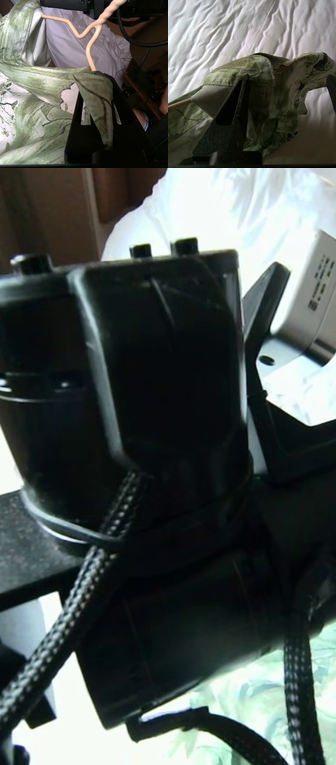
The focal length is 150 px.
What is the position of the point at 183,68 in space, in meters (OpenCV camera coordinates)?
(-0.260, -0.061, 0.633)

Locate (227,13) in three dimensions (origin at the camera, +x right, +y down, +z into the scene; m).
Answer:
(-0.087, -0.261, 0.573)

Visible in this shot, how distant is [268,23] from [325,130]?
0.38 meters

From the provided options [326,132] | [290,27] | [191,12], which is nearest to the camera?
[326,132]

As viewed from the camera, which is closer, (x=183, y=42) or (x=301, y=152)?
(x=301, y=152)

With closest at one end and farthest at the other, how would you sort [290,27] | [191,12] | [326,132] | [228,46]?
[326,132]
[290,27]
[228,46]
[191,12]

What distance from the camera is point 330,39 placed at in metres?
0.41

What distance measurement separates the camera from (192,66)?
615 mm

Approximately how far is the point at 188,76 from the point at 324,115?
505 mm

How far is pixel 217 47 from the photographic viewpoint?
22.71 inches

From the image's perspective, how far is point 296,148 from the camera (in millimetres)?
420

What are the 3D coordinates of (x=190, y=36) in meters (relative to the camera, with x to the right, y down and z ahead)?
(-0.238, -0.186, 0.635)

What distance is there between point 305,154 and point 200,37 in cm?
55.3

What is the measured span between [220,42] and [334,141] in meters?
0.49

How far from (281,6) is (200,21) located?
12.65 inches

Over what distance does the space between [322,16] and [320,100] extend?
0.823 ft

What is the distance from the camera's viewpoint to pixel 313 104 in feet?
1.35

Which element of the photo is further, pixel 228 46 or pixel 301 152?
pixel 228 46

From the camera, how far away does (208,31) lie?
1.965 feet

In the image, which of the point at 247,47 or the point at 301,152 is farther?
the point at 247,47

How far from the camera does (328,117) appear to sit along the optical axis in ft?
1.28

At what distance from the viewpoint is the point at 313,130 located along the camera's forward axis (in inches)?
15.92

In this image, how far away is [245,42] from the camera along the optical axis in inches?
20.98
